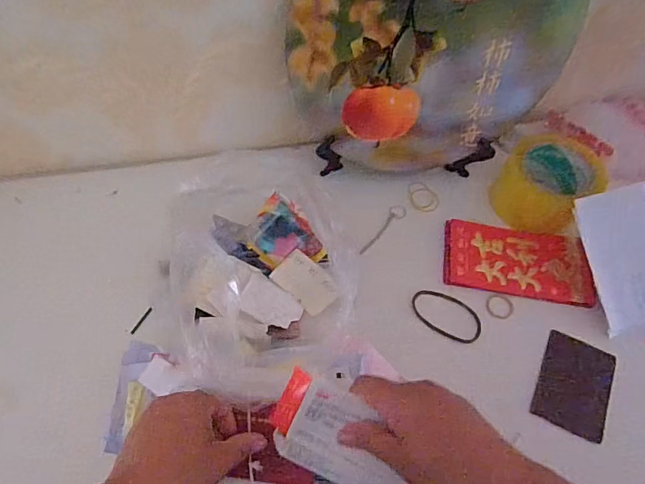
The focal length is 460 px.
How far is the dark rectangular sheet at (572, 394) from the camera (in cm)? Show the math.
Opposite edges: (587, 343), (564, 431)
True span ≈ 9.3 cm
Apparent span = √((587 - 564)² + (431 - 343)²) = 91 px
Distance = focal length · true span / apparent span = 460 · 9.3 / 91 = 47.0 cm
